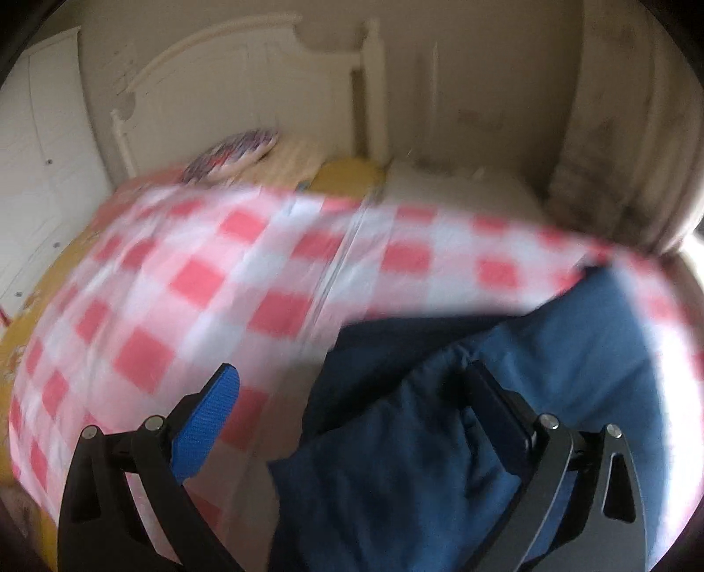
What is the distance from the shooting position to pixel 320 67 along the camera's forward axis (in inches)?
28.17

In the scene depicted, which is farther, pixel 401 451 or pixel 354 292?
pixel 354 292

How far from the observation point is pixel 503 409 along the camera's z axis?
70mm

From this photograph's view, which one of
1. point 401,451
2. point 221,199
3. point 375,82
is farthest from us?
point 375,82

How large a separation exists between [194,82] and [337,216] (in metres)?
1.10

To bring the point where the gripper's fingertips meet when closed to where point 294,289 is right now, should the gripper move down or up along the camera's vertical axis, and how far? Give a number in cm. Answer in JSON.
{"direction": "up", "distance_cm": 3.5}

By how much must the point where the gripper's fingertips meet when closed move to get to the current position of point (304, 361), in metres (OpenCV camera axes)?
(-0.041, 0.029, 0.102)

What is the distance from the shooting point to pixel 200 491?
0.482 ft

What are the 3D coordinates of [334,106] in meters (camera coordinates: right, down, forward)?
(-0.059, -0.663, 0.823)

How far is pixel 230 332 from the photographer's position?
25.7cm

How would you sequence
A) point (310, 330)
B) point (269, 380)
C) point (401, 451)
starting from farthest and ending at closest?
point (310, 330), point (269, 380), point (401, 451)

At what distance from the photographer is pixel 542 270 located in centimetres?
28.8

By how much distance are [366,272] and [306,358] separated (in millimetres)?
122

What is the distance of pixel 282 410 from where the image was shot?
0.20 meters

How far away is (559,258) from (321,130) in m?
0.92

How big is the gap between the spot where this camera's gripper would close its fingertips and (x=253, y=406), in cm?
12.7

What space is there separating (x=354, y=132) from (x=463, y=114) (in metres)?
0.41

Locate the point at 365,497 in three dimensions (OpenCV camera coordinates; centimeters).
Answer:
(0.5, 7.3, 7.4)

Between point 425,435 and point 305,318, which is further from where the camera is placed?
point 305,318

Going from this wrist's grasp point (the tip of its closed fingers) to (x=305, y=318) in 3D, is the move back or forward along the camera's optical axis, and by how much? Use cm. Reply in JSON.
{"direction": "forward", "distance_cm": 13.5}

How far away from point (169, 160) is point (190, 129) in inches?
10.08

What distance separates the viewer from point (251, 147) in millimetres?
738

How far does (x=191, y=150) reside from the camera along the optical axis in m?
1.02

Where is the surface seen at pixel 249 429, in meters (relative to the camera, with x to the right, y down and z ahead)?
(-0.082, 0.114, 0.189)

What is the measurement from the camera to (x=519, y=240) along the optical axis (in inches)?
13.06

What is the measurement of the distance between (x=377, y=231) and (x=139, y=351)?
0.32 m

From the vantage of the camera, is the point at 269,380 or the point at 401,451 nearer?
the point at 401,451
